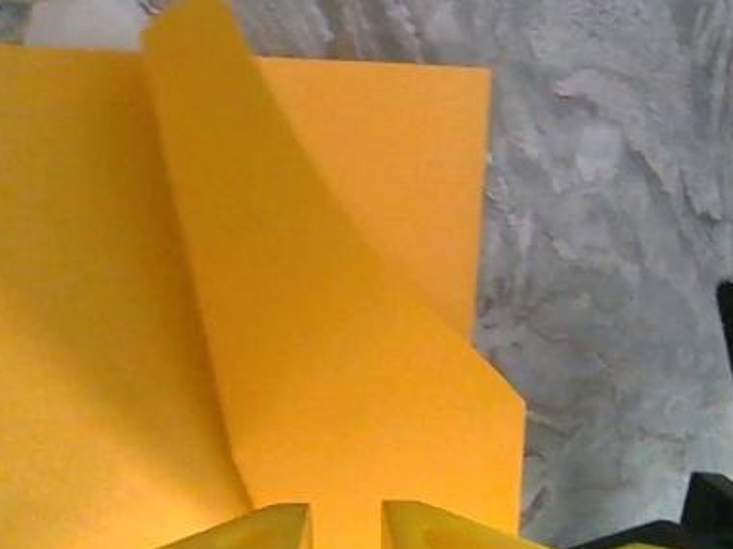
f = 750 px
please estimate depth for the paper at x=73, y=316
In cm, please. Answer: 9.3 cm.
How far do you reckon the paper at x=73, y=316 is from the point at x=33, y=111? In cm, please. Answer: 2.5 cm
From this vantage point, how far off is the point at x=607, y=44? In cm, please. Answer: 18.4 cm or so.
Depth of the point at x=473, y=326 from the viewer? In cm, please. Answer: 15.9 cm.
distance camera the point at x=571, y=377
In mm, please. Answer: The camera is 196 mm from the point at x=571, y=377.
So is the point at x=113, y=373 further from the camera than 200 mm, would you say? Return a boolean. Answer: False
